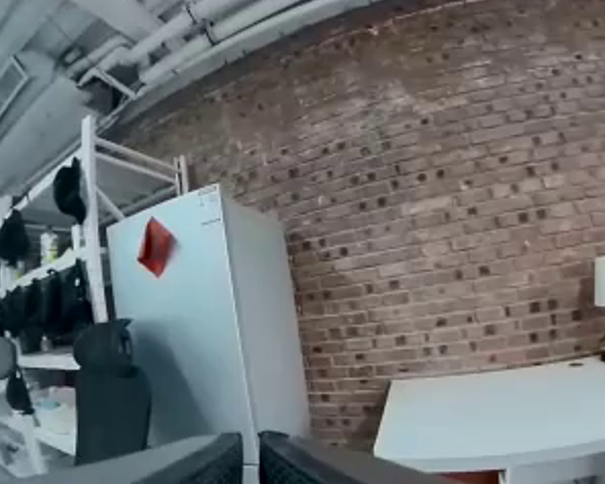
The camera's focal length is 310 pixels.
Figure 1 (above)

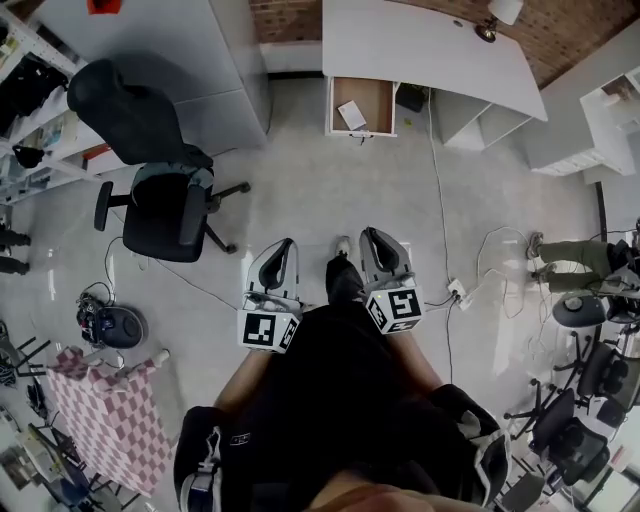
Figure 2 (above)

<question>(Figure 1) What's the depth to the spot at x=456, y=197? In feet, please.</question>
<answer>approx. 4.0 ft</answer>
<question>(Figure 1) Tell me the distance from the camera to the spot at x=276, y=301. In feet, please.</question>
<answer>approx. 3.7 ft</answer>
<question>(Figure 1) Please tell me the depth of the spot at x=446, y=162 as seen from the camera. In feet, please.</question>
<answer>approx. 4.1 ft</answer>
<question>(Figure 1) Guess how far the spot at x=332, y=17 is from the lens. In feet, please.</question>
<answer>approx. 4.8 ft</answer>
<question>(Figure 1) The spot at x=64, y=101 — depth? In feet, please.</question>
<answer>approx. 4.9 ft</answer>
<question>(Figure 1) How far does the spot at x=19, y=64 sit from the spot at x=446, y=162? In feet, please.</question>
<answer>approx. 7.3 ft</answer>
